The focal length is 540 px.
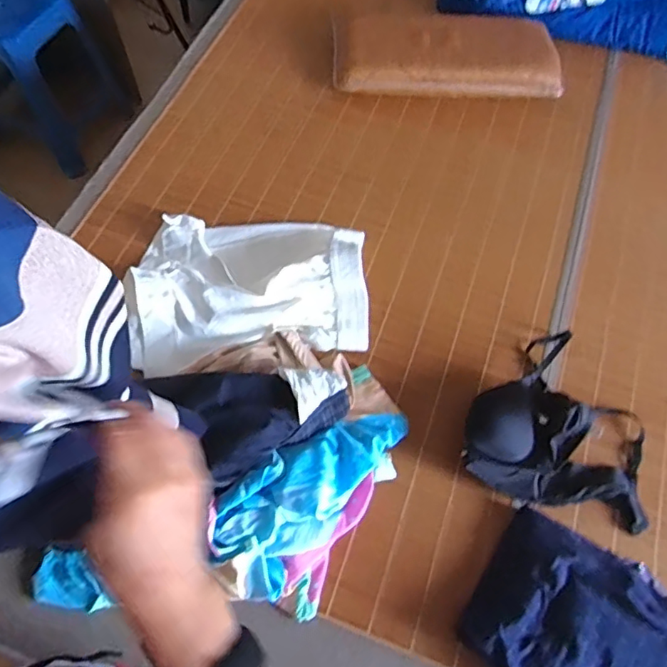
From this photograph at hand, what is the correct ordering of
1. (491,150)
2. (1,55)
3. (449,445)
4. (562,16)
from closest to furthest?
(449,445) < (491,150) < (562,16) < (1,55)

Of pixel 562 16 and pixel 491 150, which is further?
pixel 562 16

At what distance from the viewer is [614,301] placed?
0.986 meters

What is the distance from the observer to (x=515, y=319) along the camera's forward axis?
37.36 inches

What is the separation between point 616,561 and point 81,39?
1.746 metres

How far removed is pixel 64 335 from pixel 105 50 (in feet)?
5.076

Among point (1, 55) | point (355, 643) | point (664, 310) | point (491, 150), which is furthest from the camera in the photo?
point (1, 55)

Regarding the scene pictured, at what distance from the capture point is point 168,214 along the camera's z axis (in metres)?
1.006

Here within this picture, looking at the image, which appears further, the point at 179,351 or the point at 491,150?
the point at 491,150

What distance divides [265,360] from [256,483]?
19.9cm

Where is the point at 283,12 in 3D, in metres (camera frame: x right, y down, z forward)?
(-0.120, -0.769, 1.296)

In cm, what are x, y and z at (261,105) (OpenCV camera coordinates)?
(-15.1, -47.7, 113.5)

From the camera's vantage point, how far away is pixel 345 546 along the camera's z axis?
30.26 inches

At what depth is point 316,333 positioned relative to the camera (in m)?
0.899

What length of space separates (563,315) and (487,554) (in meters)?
0.433

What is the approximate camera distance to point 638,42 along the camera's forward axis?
1.261 metres

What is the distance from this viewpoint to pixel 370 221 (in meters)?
1.034

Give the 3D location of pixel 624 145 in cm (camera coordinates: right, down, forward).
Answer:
(62.9, -40.6, 117.1)

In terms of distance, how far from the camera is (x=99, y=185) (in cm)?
104.0

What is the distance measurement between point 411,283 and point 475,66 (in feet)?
1.777

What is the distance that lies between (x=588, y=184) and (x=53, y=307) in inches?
41.27

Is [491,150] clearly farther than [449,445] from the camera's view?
Yes

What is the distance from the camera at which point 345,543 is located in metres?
0.770
